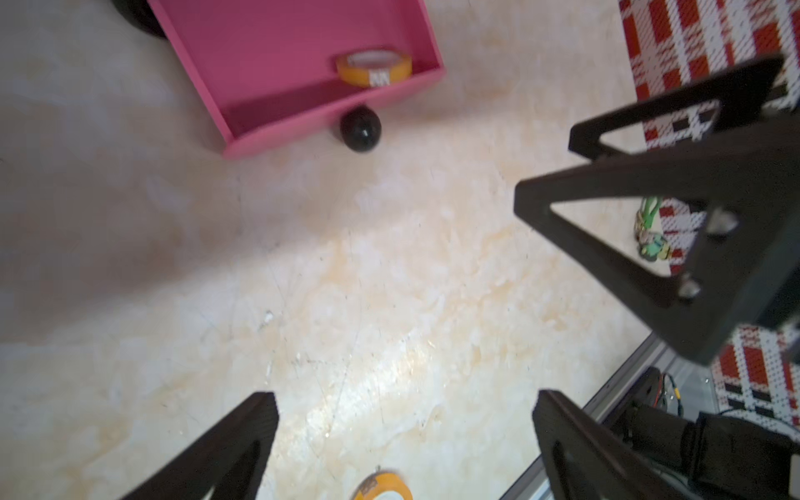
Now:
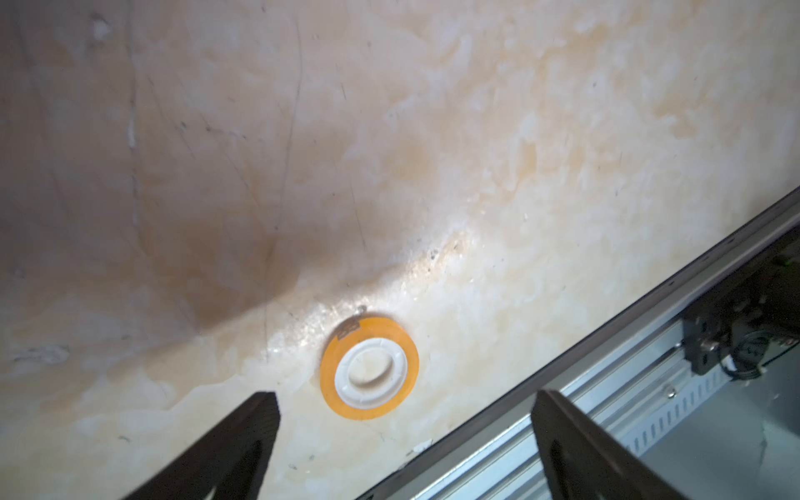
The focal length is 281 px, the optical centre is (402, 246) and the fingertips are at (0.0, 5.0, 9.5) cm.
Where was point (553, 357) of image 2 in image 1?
[502, 493]
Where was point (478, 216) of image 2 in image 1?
[449, 394]
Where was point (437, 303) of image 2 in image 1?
[424, 459]
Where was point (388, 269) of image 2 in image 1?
[395, 437]
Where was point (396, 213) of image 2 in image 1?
[402, 398]
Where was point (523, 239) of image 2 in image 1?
[476, 405]
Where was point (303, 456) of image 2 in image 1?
out of view
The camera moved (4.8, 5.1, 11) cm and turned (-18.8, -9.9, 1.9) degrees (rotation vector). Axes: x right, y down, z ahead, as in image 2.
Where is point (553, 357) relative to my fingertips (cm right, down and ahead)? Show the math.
In image 1: (502, 493)
Lens distortion: small, but non-square pixels can throw off triangulation
Depth by eye ~ 20.3 cm
Right of the camera ~ 10.9 cm
Down from the camera ~ 7.5 cm
From the fingertips = (right, down, depth) - fingertips = (10.9, 7.5, 20.3) - (0.0, 5.0, 9.5) = (10.9, 2.5, 10.8) cm
Between the fingers? no
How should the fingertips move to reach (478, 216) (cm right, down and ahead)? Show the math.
In image 1: (449, 394)
Lens distortion: small, but non-square pixels can throw off triangulation
Depth by eye ~ 15.6 cm
Right of the camera = (x - centre x) * depth / focal length = (478 - 402) * 15.6 / 281 = 4.2 cm
Down from the camera = (y - centre y) * depth / focal length = (216 - 246) * 15.6 / 281 = -1.7 cm
From the fingertips = (right, down, depth) - fingertips = (4.2, -1.7, 15.6) - (0.0, 5.0, 9.5) = (4.2, -6.7, 6.1) cm
Between the fingers? no
